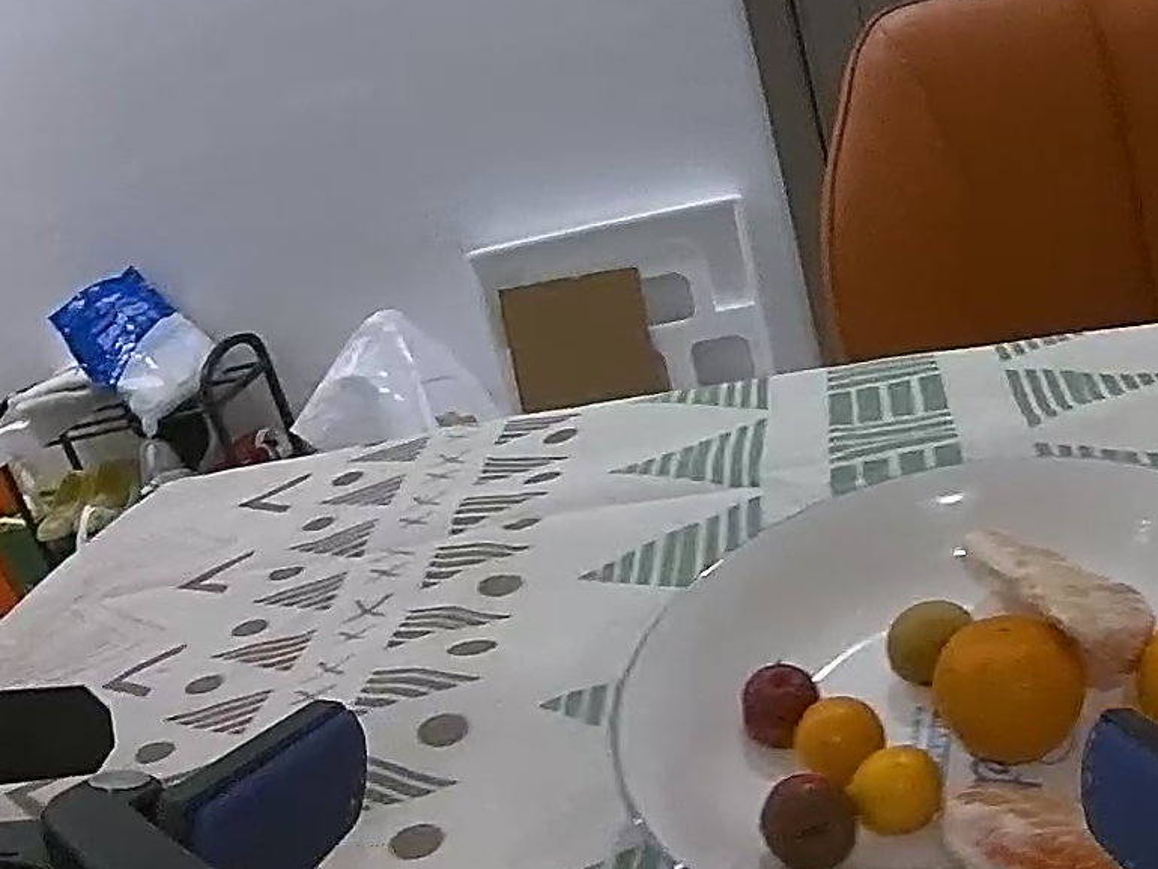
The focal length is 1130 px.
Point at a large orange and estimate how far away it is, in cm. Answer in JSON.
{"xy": [1006, 675], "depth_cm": 28.6}
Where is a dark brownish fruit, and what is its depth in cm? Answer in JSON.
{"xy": [806, 818], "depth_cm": 27.1}
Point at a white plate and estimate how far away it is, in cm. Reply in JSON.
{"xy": [815, 594], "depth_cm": 36.5}
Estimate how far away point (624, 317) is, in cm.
182.2
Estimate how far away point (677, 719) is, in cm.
31.6
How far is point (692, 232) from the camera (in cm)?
177.5
